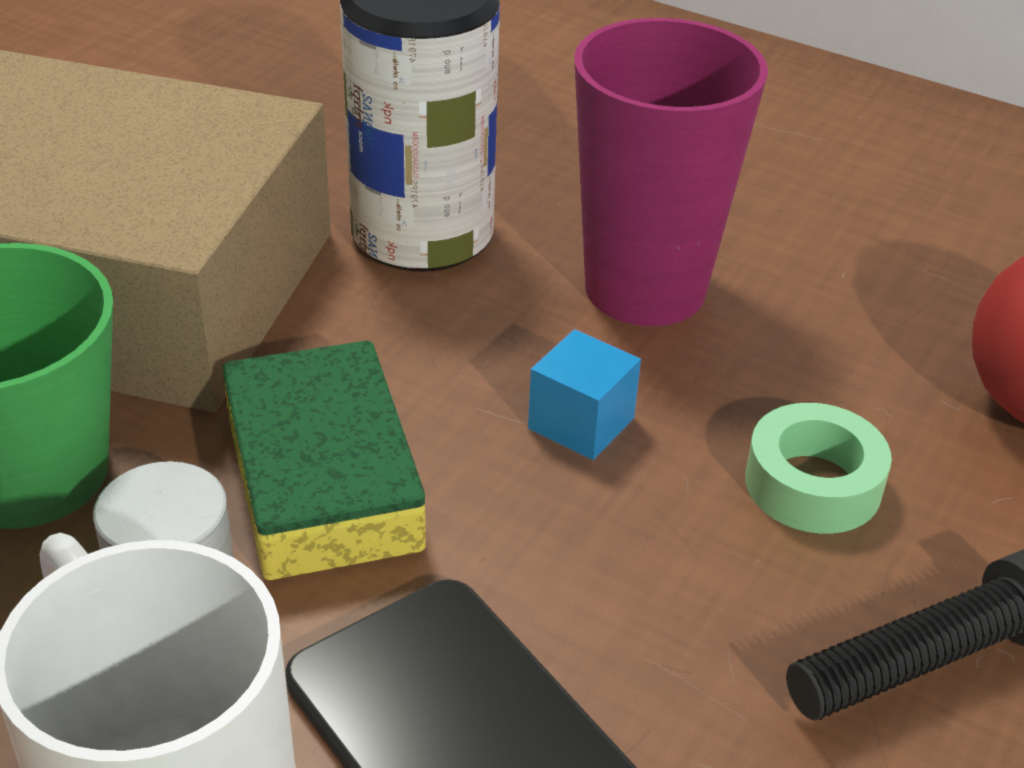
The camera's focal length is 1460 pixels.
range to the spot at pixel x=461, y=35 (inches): 23
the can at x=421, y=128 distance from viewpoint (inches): 24
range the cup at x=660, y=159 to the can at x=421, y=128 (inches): 4
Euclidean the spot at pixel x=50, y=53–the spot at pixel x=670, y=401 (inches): 17
